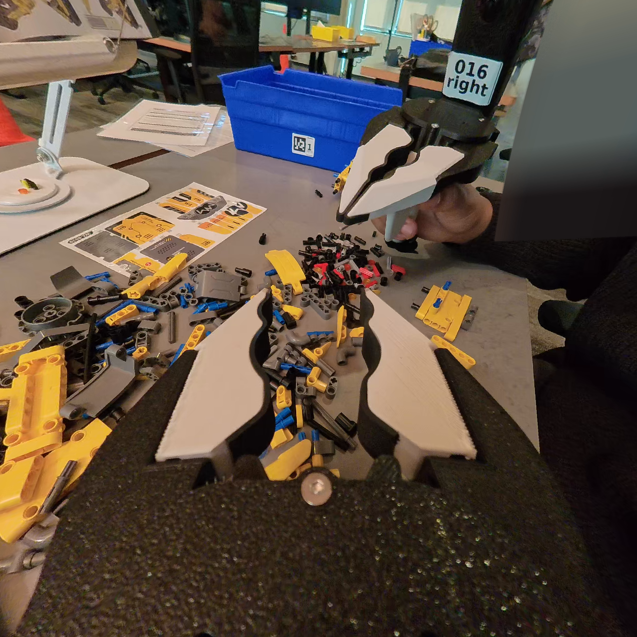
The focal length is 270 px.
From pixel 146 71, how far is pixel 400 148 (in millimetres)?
5280

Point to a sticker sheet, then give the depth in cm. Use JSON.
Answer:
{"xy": [166, 228], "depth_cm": 31.5}

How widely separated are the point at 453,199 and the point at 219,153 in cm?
43.4

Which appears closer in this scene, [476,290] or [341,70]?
[476,290]

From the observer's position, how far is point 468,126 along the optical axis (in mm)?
199

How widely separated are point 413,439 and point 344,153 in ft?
1.636

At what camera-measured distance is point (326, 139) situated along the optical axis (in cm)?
44.5

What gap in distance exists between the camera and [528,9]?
157 millimetres

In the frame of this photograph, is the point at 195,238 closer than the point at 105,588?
No

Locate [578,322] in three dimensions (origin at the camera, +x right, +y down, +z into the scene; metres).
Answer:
(0.246, 0.004, 0.253)

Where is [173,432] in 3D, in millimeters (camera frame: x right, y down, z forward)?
(-36, 28, 66)

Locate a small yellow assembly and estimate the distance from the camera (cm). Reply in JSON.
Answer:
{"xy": [443, 310], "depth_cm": 26.4}

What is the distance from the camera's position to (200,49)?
5.060 ft

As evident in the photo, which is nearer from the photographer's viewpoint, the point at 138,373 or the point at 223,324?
the point at 223,324

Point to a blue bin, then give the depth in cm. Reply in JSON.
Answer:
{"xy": [303, 114], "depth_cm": 42.6}

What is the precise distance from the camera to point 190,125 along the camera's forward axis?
55.9 centimetres

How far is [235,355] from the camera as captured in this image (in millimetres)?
90

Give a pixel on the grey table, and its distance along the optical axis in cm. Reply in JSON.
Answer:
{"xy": [496, 344], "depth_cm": 25.1}

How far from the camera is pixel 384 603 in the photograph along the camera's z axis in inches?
1.54

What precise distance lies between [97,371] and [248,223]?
232 mm

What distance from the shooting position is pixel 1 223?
281 mm
